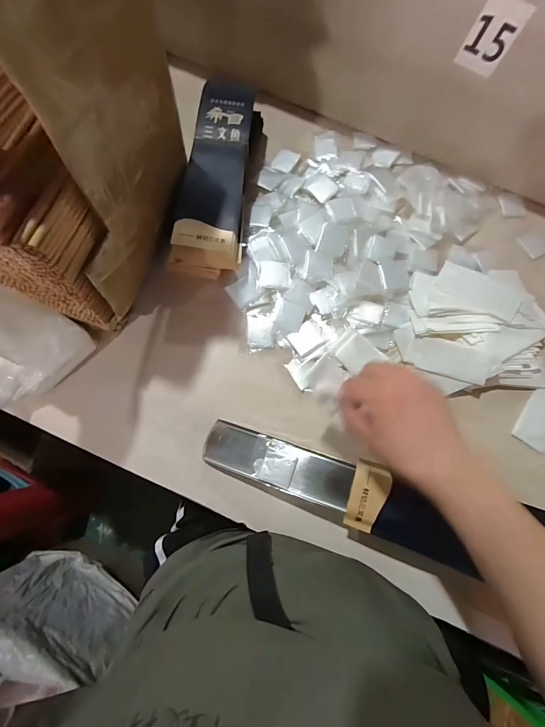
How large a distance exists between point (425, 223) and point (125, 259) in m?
0.411

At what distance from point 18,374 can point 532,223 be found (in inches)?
29.19

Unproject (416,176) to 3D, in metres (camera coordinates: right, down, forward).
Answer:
(0.218, -0.283, 0.496)

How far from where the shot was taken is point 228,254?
419mm

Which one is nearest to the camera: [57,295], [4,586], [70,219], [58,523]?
[70,219]

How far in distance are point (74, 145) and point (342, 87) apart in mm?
435

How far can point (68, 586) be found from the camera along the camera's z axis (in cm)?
69.5

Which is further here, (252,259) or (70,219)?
(252,259)

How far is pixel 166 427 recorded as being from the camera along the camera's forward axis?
1.372ft

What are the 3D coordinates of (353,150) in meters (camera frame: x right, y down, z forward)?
(0.129, -0.336, 0.519)

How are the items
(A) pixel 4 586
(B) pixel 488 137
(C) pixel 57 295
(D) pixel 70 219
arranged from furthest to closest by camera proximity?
1. (A) pixel 4 586
2. (B) pixel 488 137
3. (C) pixel 57 295
4. (D) pixel 70 219

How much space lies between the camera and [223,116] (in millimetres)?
455

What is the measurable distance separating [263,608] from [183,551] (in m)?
0.169

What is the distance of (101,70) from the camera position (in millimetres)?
259

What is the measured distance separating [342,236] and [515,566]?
40.5cm

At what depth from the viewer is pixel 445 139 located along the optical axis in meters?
0.499

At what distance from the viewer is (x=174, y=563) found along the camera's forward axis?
15.64 inches

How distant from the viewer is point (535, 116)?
0.457 meters

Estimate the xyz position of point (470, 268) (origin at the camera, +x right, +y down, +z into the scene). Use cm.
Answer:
(28.6, -13.7, 47.4)

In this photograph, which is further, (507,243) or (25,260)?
(507,243)

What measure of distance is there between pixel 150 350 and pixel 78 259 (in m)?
0.153

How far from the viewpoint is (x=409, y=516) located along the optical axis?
0.383 metres

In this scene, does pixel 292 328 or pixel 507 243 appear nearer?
pixel 292 328
